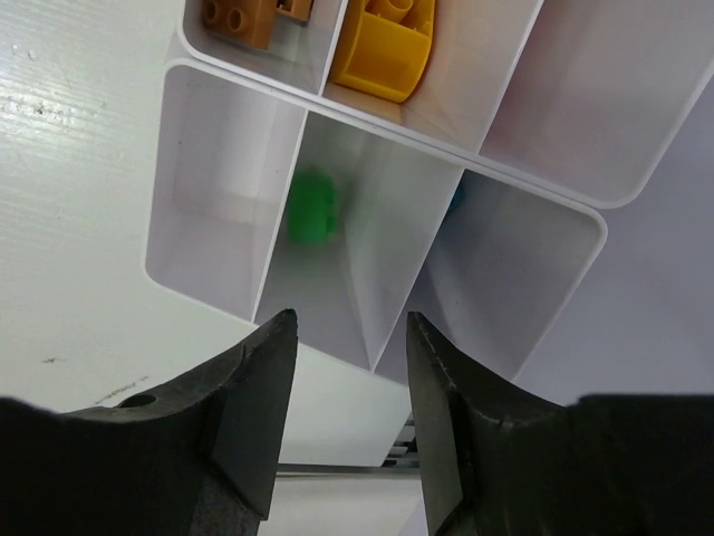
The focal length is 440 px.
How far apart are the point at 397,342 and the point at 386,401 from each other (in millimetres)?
186

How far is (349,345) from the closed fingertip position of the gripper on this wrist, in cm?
4.7

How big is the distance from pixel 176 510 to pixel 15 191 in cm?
23.0

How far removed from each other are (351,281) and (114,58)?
15.4 centimetres

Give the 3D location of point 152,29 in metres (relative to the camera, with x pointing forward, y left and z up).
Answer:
(0.200, 0.099, 0.109)

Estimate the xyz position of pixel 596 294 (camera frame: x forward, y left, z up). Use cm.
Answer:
(28.2, -14.9, -1.8)

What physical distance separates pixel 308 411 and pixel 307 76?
267 mm

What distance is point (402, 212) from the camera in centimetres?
18.0

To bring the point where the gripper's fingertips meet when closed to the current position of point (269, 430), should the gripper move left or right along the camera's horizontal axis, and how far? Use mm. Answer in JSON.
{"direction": "left", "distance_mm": 20}

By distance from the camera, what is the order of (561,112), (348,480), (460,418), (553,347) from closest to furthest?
(460,418) < (561,112) < (553,347) < (348,480)

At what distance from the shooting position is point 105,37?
19.8 centimetres

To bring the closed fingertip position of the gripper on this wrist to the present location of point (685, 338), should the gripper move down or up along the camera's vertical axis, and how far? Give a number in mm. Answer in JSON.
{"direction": "down", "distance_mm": 20}

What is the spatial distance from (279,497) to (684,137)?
407 mm

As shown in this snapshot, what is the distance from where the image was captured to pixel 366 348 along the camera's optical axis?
19.3cm

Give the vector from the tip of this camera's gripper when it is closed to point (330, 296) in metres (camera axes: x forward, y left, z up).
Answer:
(0.070, 0.012, 0.003)

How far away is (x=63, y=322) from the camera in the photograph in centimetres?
26.5

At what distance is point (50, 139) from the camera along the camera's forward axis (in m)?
0.213

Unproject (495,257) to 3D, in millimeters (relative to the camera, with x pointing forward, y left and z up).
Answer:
(193, -57, 4)

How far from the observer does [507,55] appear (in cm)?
13.4

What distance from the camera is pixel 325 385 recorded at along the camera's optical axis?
342mm

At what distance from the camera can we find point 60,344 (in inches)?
10.71

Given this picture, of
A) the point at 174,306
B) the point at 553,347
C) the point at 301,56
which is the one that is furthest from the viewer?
the point at 553,347

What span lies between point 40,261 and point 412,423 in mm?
312

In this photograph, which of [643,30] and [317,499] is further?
[317,499]

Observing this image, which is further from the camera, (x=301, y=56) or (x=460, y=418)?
(x=301, y=56)

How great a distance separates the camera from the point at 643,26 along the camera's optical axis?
14.4cm

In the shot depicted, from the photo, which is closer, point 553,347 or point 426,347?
point 426,347
